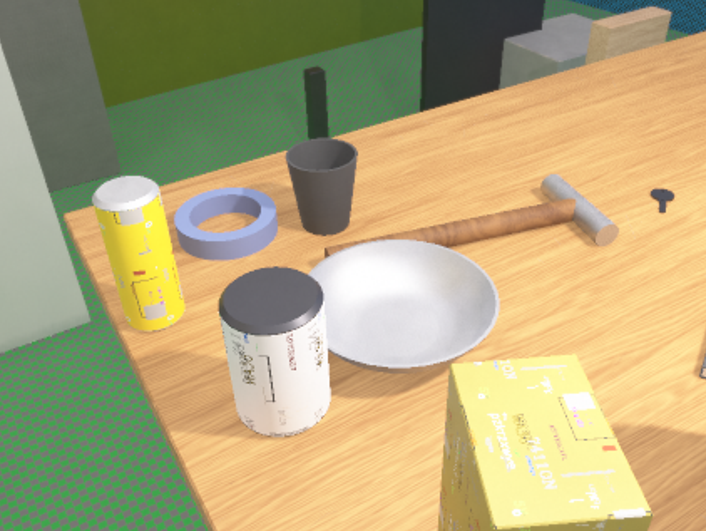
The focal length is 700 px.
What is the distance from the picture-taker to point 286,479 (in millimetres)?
495

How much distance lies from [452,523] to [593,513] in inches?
4.43

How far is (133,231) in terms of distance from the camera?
0.559 meters

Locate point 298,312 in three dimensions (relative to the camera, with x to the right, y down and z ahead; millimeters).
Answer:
(-37, 32, 471)

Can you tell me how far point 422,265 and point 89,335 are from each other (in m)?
1.492

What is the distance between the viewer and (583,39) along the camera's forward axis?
8.182 feet

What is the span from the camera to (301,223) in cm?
75.5

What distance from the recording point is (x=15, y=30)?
222.2 cm

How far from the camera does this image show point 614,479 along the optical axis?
0.292 m

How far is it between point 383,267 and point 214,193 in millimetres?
230

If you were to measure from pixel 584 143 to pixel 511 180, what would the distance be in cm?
14.4

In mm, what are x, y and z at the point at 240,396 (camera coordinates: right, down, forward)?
(-83, 96, 512)

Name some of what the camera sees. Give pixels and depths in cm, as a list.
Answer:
- bowl (404, 305): 63.9 cm
- cup (323, 188): 69.8 cm

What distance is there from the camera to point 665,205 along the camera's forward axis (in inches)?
30.20

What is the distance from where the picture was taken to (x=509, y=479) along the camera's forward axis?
0.293m
